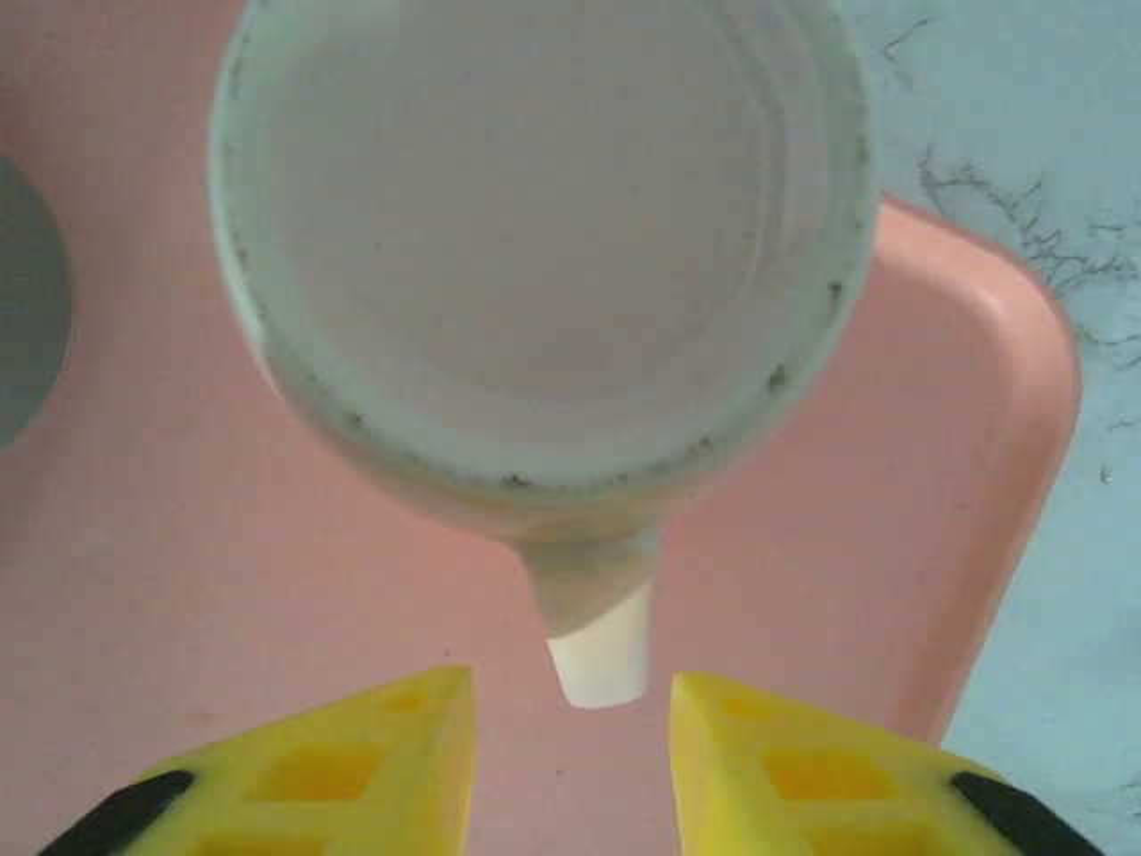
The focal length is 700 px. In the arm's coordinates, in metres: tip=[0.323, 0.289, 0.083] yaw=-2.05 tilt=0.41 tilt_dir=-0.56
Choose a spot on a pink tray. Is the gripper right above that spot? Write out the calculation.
Pink tray: at (207, 580)
Where the gripper would land: (565, 585)
Error right in the image ≈ -0.081 m
Error up in the image ≈ 0.002 m
Image right, in the arm's axes = (cos(yaw), sin(yaw)) = (cos(-2.05), sin(-2.05)) = (-0.461, -0.887)
Image up, in the arm's axes = (-sin(yaw), cos(yaw)) = (0.887, -0.461)
Move = error right × image right + error up × image up = -0.081 × (-0.461, -0.887) + 0.002 × (0.887, -0.461) = (0.039, 0.071) m
Goal = tip + move = (0.323, 0.289) + (0.039, 0.071) = (0.362, 0.360) m
Length of the move = √(0.039² + 0.071²) = 0.081 m
Lined up (within 0.02 m)? 0.081 ≥ 0.02, so no
